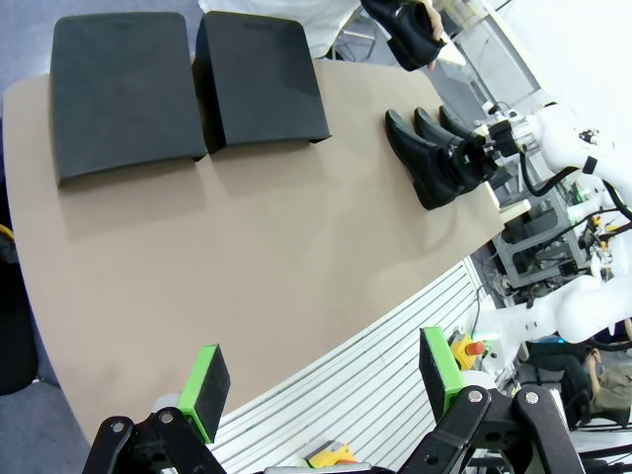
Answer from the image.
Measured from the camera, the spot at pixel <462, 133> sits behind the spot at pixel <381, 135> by 6.1 in.
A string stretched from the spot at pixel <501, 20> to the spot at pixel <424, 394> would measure 129.5 in.
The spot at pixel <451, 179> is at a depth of 31.6 in.
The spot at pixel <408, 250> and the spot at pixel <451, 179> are 8.4 in apart.
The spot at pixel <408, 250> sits 29.7 in from the camera.
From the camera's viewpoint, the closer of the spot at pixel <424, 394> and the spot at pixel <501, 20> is the spot at pixel <424, 394>.
